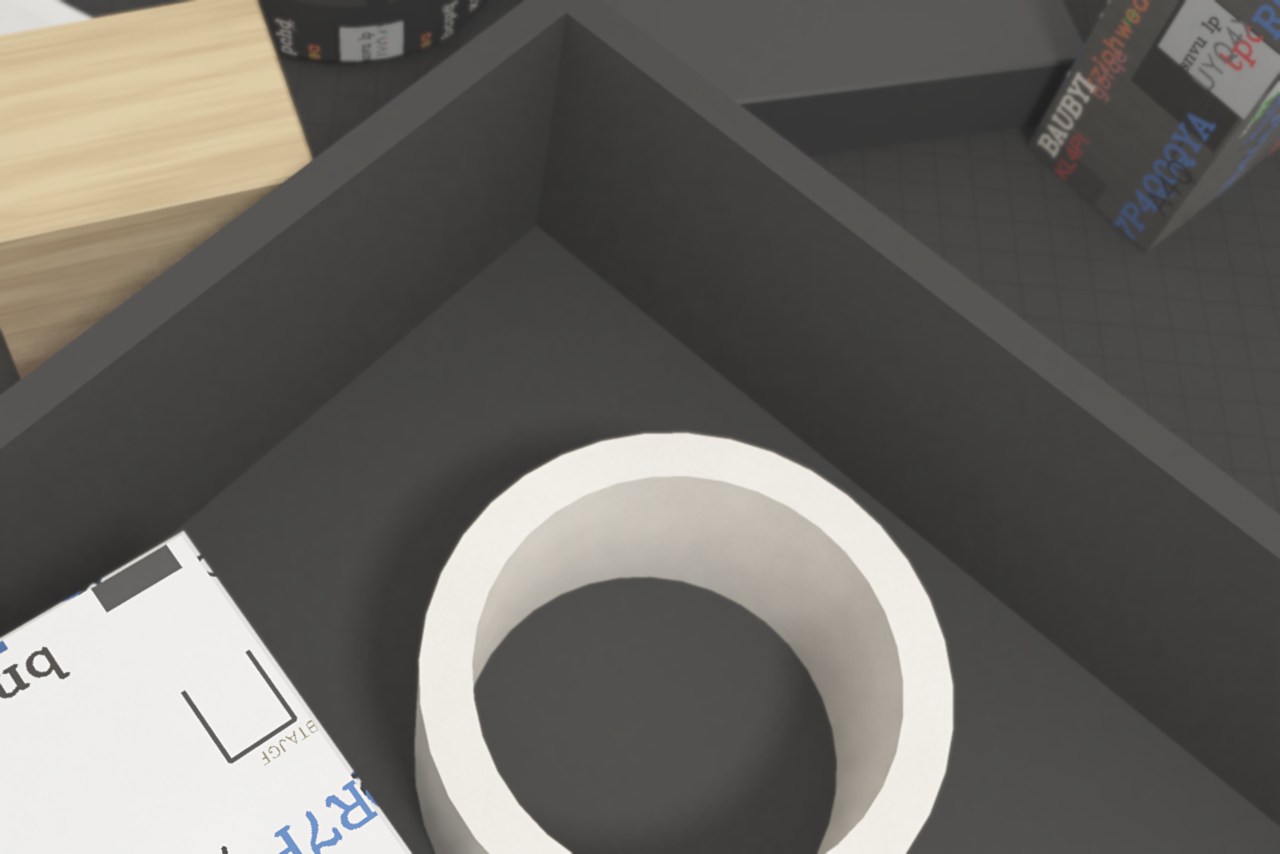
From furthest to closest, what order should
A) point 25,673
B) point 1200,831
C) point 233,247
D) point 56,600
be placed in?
1. point 1200,831
2. point 56,600
3. point 233,247
4. point 25,673

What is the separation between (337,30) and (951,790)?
8.71 inches

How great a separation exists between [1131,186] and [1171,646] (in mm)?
129

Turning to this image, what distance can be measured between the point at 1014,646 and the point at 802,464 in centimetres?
6.0

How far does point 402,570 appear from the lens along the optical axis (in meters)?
0.33

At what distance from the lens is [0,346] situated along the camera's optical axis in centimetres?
34.8

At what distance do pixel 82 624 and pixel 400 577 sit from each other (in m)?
0.10

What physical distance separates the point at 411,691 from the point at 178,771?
0.09 m

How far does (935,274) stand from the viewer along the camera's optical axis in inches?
11.72

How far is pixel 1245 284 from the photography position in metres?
0.40

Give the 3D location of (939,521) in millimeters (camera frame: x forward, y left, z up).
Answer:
(344, -64, -20)

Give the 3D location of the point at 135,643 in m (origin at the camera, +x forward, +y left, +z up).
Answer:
(0.238, 0.075, -0.032)

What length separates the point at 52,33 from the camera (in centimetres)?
31.4

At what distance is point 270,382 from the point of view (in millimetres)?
319

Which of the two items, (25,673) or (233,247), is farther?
(233,247)

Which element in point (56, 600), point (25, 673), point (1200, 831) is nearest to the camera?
point (25, 673)

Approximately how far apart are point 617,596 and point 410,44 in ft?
0.49

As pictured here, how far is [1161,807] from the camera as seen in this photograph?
331 mm

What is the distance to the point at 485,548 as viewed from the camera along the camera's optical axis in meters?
0.28

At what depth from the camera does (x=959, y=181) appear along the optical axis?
40.6 cm

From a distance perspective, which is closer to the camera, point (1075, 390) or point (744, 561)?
point (1075, 390)

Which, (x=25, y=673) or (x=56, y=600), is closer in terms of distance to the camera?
(x=25, y=673)

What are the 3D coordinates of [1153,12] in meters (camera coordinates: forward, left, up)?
(0.360, -0.115, 0.093)
